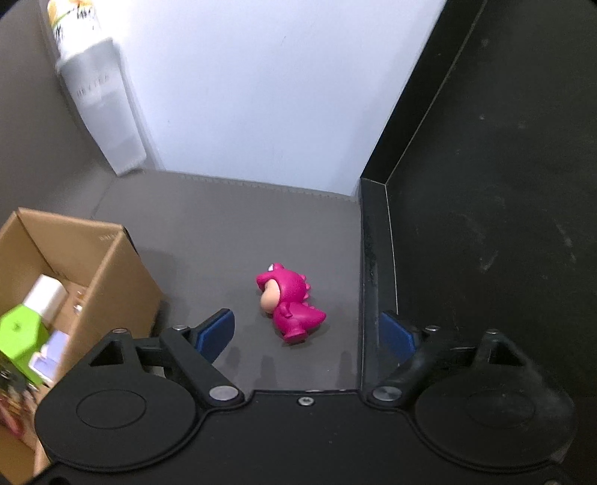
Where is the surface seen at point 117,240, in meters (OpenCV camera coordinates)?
(-0.125, -0.008, 0.155)

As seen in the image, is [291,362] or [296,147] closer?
[291,362]

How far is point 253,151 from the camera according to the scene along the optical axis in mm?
344

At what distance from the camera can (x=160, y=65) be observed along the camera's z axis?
254 millimetres

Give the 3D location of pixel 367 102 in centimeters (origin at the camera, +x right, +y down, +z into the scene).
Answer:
(6.7, -16.1, 26.6)

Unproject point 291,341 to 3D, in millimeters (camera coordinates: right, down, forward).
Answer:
(-12, 74, 221)

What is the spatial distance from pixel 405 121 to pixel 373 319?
0.679ft

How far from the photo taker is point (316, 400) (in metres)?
0.057

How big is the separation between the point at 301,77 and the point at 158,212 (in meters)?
0.223

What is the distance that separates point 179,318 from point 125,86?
0.318m

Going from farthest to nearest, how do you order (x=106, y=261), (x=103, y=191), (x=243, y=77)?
(x=103, y=191) > (x=243, y=77) > (x=106, y=261)

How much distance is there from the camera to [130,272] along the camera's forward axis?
6.76 inches

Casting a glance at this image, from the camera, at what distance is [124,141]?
0.297 meters

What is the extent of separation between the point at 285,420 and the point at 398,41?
299 millimetres

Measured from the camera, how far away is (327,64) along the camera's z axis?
240 millimetres

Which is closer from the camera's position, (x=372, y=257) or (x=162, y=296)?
(x=162, y=296)

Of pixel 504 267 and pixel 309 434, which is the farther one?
pixel 504 267

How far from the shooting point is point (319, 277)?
26.9cm

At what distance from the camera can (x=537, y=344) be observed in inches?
3.44

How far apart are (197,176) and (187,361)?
1.029ft

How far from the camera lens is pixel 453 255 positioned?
174 mm

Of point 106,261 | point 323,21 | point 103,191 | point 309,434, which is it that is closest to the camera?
point 309,434

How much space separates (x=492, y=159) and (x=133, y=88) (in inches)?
16.32
